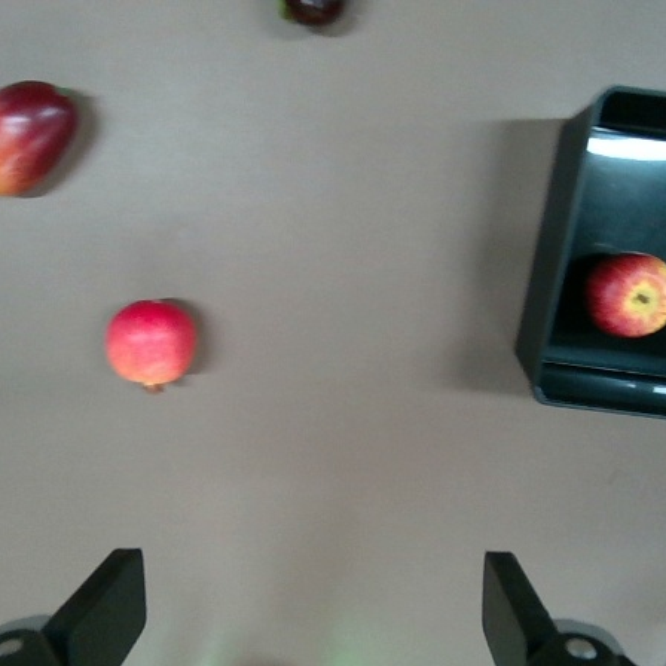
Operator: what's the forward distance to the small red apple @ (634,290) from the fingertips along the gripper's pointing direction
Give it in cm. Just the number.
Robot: 32.2
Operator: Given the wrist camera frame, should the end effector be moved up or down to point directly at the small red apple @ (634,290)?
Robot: up
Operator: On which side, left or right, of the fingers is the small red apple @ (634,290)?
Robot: right
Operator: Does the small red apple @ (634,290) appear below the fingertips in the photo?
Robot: no
